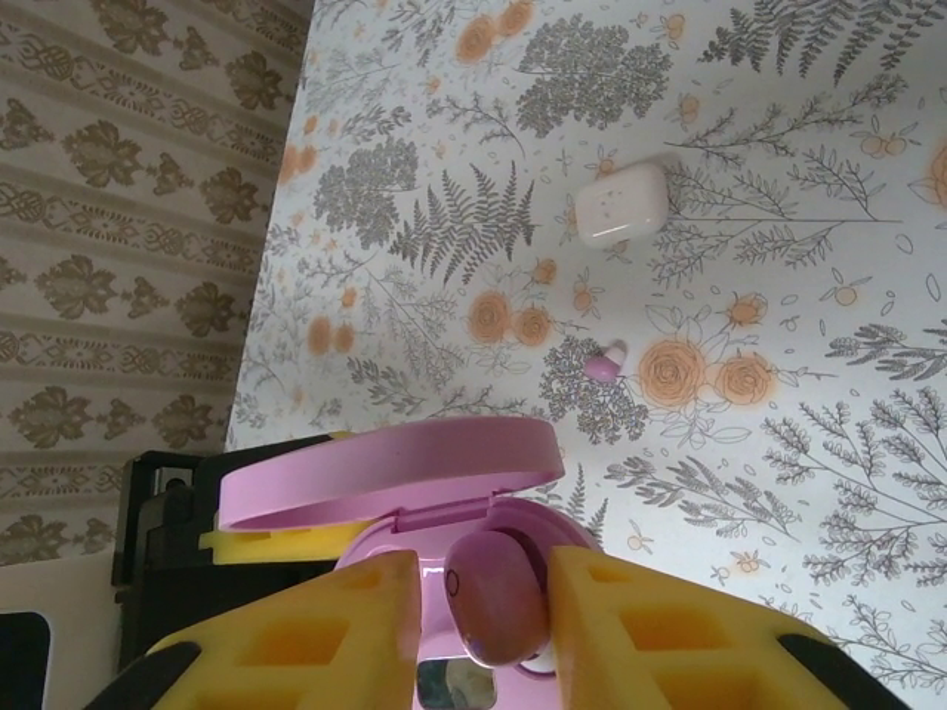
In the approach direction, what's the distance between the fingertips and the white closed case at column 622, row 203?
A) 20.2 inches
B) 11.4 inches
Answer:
B
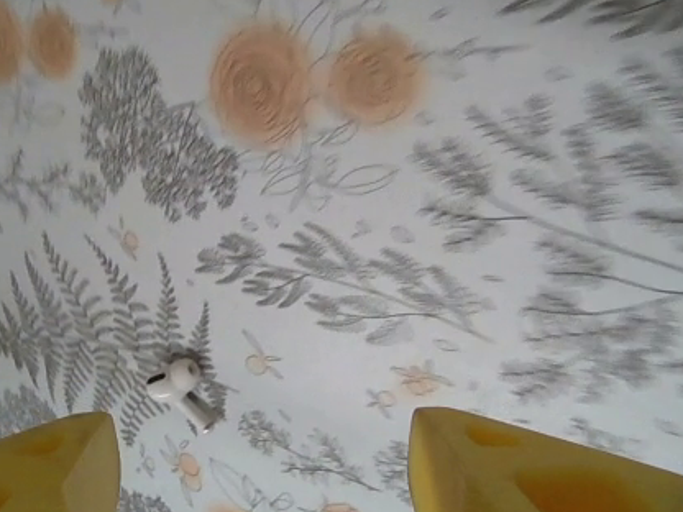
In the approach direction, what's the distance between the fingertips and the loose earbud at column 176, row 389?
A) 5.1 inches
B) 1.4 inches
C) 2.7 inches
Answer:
A
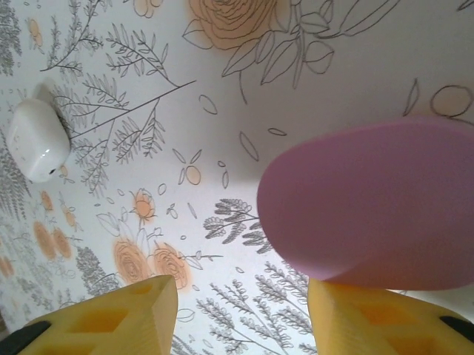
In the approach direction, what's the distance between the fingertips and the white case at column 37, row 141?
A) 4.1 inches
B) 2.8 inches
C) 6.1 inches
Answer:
A
